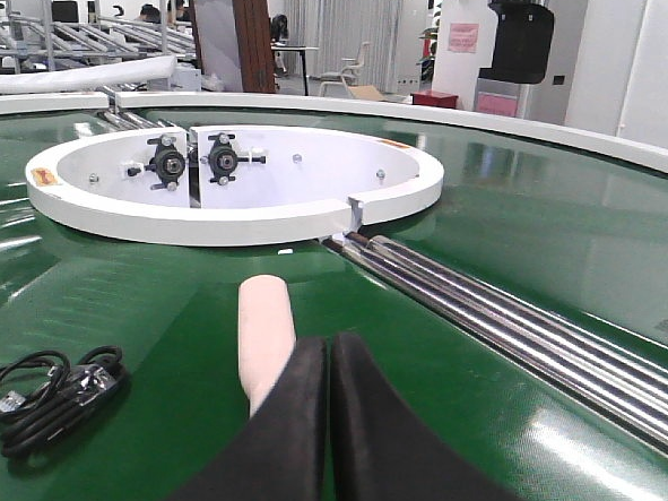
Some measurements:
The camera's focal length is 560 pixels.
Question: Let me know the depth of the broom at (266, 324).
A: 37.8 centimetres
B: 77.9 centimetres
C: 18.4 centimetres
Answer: A

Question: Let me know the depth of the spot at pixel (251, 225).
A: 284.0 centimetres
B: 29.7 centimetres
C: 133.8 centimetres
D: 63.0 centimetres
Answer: D

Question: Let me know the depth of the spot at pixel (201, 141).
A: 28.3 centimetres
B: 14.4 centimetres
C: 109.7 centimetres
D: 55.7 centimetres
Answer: C

